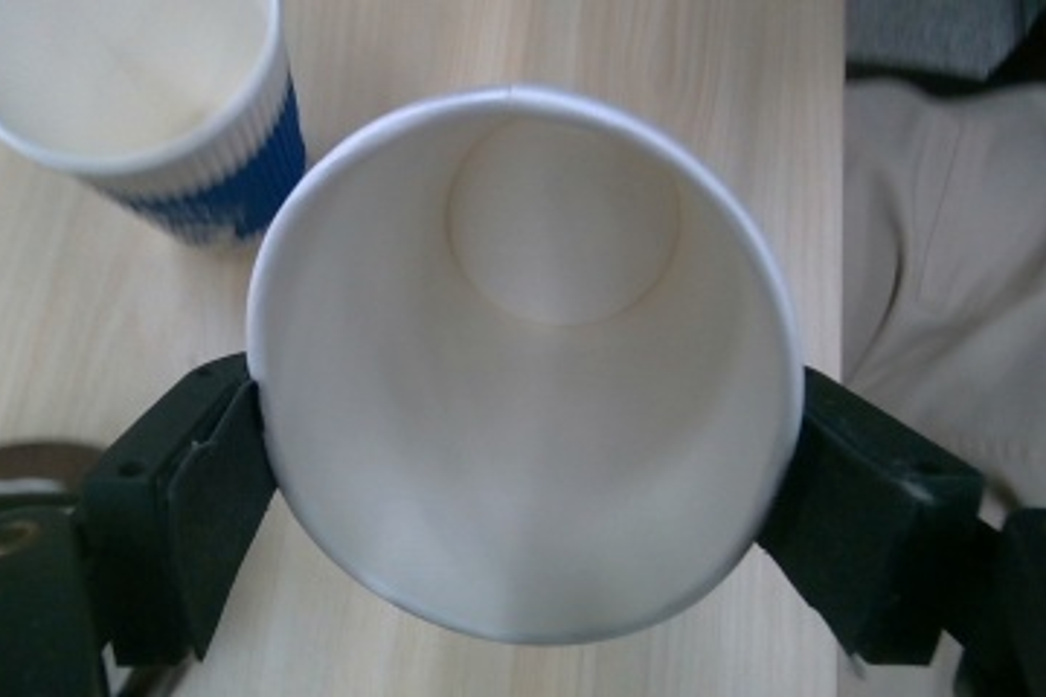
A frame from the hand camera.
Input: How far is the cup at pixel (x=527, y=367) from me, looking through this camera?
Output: 139 mm
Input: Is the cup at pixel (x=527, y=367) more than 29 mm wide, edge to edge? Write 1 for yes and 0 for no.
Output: 1
